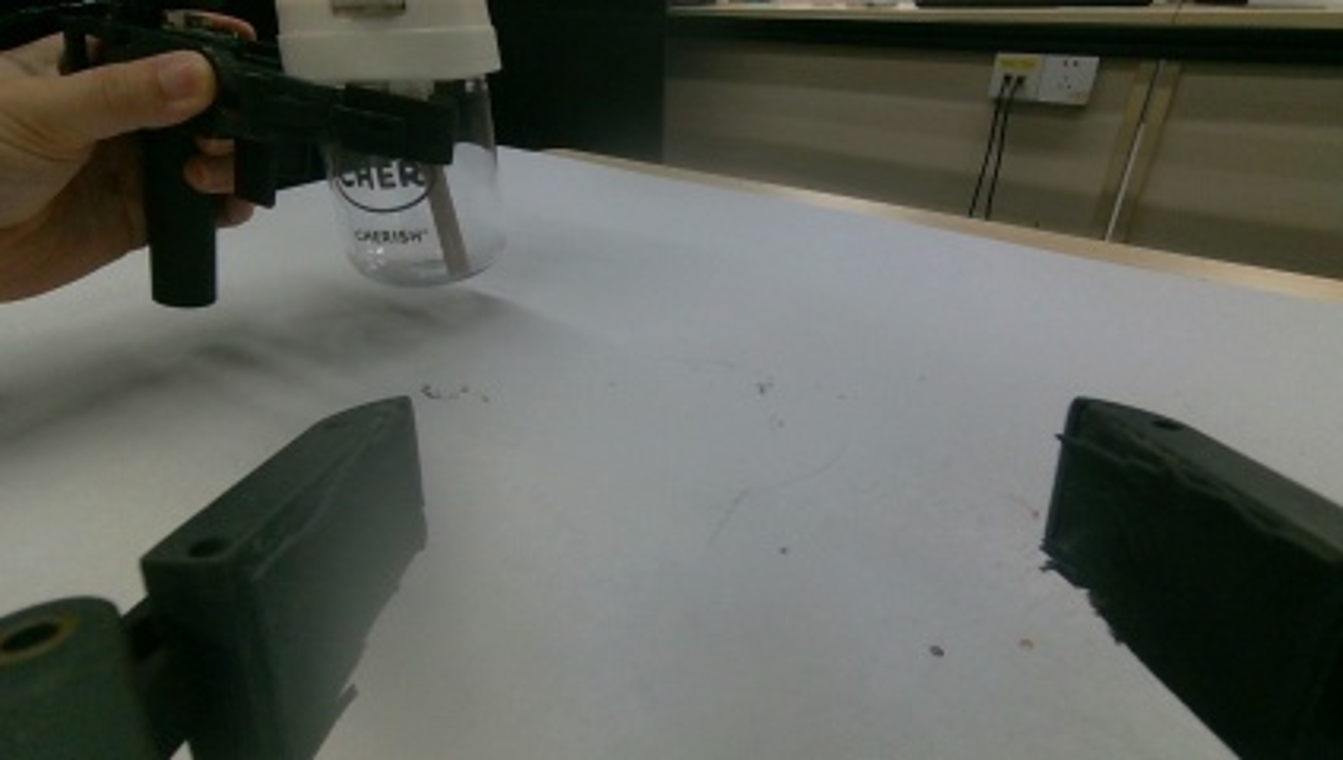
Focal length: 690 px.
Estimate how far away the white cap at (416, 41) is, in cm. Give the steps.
Physical size ~ 7.8 cm
Edge pixels: (280, 41), (495, 41)
Apparent size = 495 - 280 = 215 px
Distance = focal length * physical size / apparent size = 690 * 7.8 / 215 = 25.0 cm
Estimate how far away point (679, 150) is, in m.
1.694
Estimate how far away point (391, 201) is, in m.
0.278
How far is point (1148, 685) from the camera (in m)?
0.153
